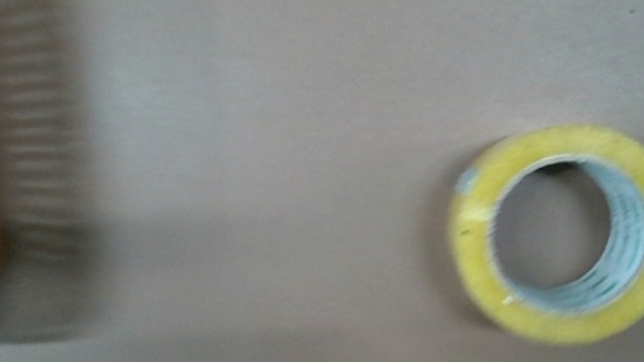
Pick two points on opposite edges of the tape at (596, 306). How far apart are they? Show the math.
Real size ~ 10.8 cm
Edge pixels: (541, 131), (595, 340)
Apparent size = sqrt((595 - 541)**2 + (340 - 131)**2) = 216 px
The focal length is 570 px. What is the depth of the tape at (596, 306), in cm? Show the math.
Distance from the camera = focal length * real size / apparent size = 570 * 10.8 / 216 = 28.5 cm
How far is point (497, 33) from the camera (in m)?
0.314
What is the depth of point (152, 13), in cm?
32.2
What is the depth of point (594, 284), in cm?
30.7
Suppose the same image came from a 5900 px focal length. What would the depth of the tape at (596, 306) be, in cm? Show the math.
Distance from the camera = focal length * real size / apparent size = 5900 * 10.8 / 216 = 295.0 cm
